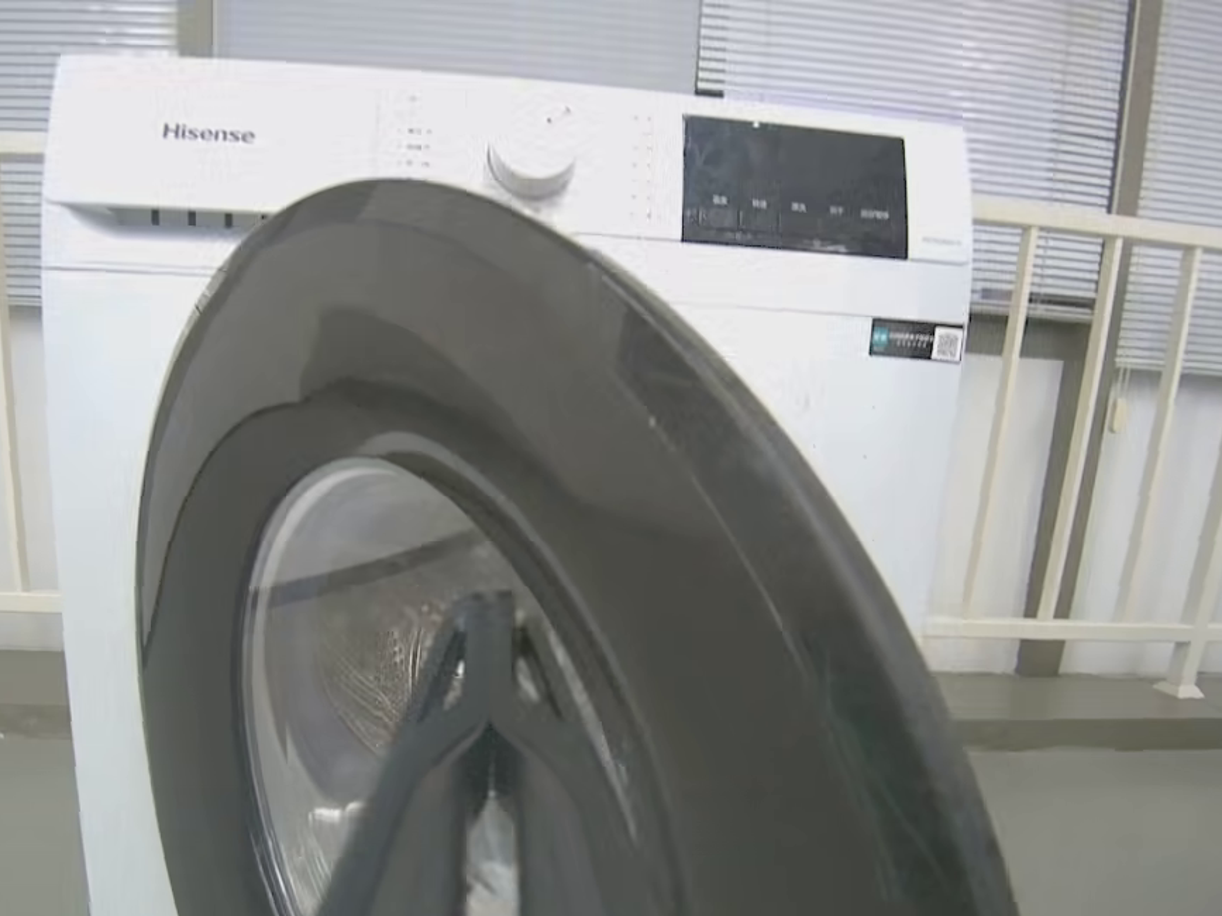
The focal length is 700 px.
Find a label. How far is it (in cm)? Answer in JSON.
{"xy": [909, 340], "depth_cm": 47.0}
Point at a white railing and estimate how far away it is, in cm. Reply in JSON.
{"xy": [1191, 632], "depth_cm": 127.1}
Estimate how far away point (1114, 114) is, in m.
1.12
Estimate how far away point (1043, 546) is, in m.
1.35
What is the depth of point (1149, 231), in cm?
107.5
